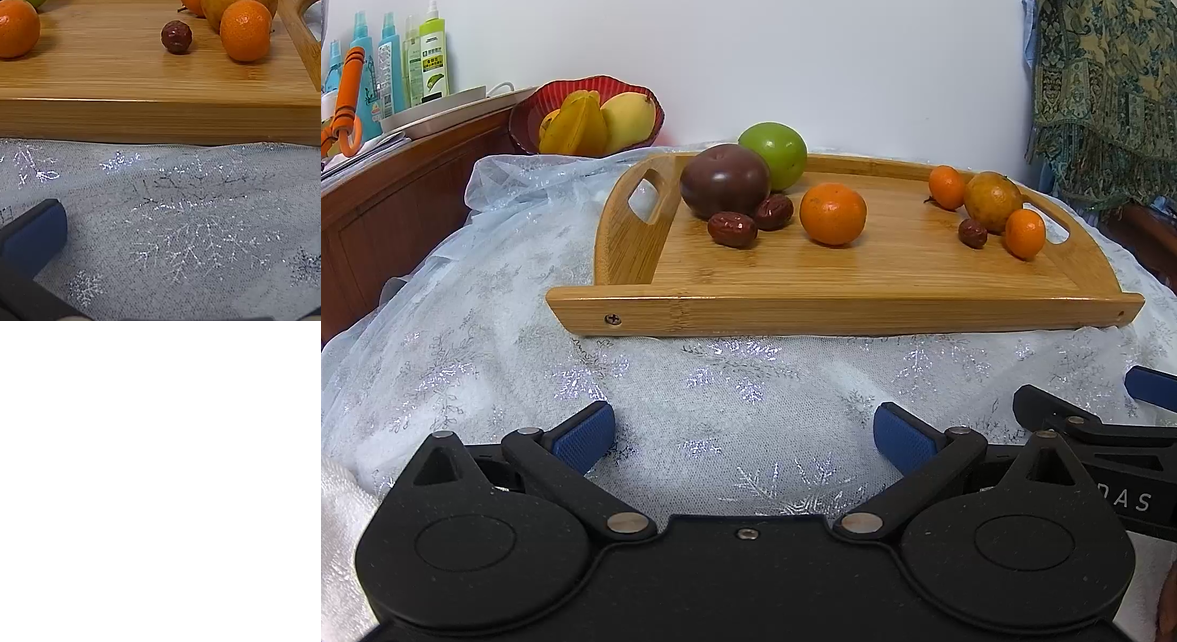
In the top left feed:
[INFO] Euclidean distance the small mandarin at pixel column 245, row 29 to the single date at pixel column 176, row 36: 45 mm
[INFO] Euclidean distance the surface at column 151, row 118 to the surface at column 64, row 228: 64 mm
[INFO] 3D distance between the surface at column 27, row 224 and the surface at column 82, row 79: 137 mm
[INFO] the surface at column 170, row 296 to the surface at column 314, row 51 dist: 177 mm
